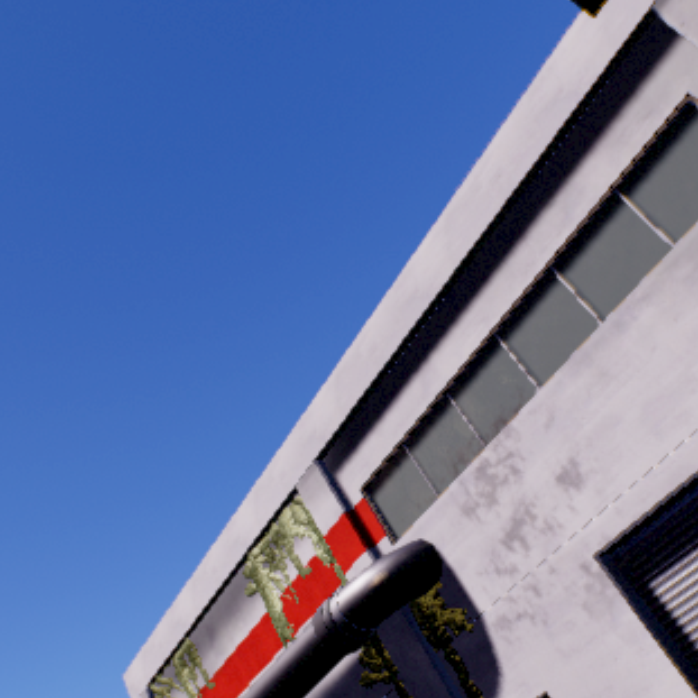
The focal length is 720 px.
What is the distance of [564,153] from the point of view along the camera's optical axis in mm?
12414

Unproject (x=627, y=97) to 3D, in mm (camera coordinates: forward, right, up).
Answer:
(11732, 4223, 3658)

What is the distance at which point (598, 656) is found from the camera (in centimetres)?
1090

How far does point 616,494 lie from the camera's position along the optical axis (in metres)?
11.0

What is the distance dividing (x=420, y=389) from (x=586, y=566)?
4696mm

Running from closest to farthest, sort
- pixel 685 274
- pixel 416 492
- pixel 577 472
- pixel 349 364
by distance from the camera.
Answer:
1. pixel 685 274
2. pixel 577 472
3. pixel 416 492
4. pixel 349 364

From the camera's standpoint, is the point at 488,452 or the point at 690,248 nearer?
the point at 690,248

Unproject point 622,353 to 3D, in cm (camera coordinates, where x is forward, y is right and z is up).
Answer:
(1126, 425, -15)

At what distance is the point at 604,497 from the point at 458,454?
3.08m

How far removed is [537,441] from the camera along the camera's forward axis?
1216 centimetres

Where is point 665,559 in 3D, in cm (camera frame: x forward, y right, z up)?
(1064, 490, -329)

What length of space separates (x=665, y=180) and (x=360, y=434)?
24.2ft

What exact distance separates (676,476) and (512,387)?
3.29 metres

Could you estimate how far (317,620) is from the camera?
45.6ft

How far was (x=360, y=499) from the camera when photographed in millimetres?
15123

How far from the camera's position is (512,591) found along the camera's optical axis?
12.2m

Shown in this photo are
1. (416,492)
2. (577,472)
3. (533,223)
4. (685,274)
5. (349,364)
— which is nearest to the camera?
(685,274)

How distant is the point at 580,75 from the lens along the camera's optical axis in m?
12.1

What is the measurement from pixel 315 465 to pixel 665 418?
7.79 metres

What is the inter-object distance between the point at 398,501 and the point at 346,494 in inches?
56.1

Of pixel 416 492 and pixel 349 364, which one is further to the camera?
pixel 349 364

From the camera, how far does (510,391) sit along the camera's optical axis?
12.8 metres

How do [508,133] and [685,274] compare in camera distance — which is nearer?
[685,274]
